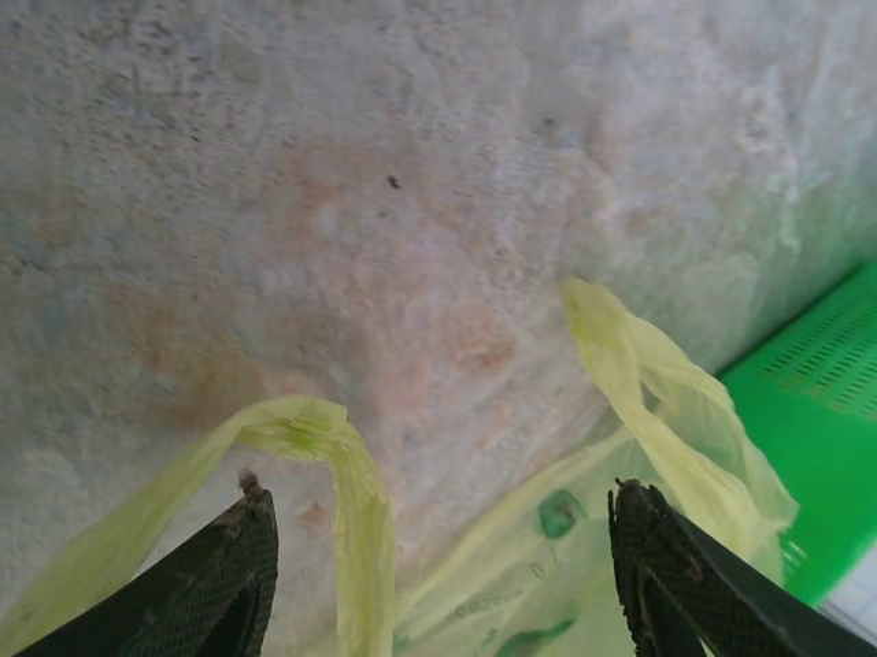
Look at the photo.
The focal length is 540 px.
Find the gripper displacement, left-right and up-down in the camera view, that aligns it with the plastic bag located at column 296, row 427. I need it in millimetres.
Left: 30 mm, up: 6 mm
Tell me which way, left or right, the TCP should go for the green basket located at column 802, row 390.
Right
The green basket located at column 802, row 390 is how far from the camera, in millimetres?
Approx. 284 mm
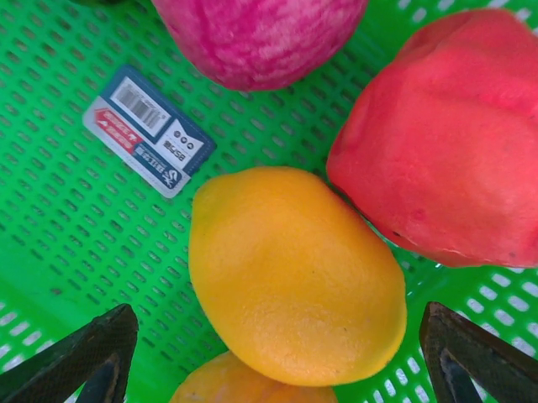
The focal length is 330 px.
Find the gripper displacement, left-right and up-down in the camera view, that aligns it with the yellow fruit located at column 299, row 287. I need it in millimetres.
Right: 6 mm, up: 10 mm
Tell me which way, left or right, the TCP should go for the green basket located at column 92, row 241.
Left
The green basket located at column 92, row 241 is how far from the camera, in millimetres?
Approx. 160 mm
